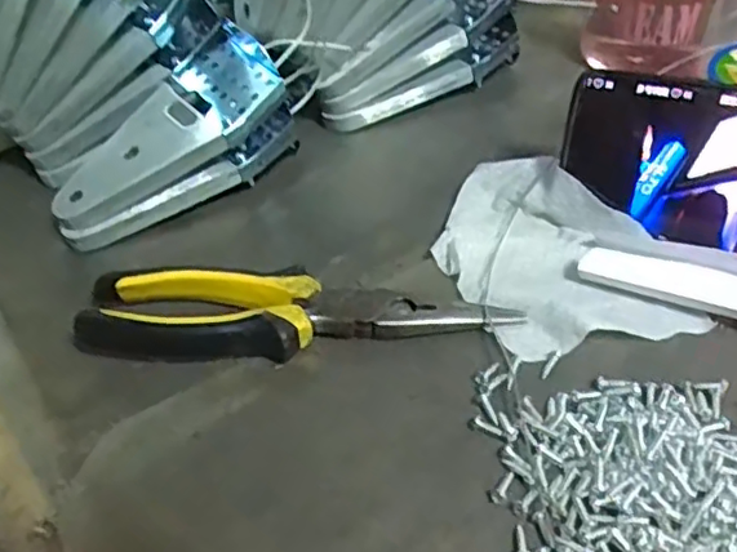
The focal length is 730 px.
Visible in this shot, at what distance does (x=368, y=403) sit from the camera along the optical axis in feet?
0.964

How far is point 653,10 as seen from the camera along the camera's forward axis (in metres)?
0.437

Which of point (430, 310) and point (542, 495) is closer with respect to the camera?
point (542, 495)

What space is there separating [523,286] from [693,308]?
7.4 centimetres

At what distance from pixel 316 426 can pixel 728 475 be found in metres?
0.149

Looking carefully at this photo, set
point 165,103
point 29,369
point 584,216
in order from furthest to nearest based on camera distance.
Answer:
point 165,103 → point 584,216 → point 29,369

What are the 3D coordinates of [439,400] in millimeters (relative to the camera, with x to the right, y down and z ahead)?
(29, 50, 294)

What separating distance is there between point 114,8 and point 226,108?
0.087m

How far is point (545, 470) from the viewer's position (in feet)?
0.876

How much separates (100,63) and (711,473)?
0.368 metres

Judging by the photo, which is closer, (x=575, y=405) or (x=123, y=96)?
(x=575, y=405)

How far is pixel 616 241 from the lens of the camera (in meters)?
0.344

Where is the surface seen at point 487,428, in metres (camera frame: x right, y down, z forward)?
(0.046, 0.060, 0.283)

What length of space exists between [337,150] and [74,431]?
23.0 centimetres

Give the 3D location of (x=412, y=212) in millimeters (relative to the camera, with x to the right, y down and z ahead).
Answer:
(24, -34, 389)

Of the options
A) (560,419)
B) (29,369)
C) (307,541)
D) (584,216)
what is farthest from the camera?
(584,216)

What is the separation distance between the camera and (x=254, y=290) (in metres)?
0.325

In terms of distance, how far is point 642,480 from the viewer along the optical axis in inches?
10.11

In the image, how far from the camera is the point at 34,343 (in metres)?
0.332

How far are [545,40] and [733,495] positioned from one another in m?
0.375

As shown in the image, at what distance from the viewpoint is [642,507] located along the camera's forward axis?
0.825ft

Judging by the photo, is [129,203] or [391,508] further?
[129,203]

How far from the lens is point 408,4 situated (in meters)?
0.431
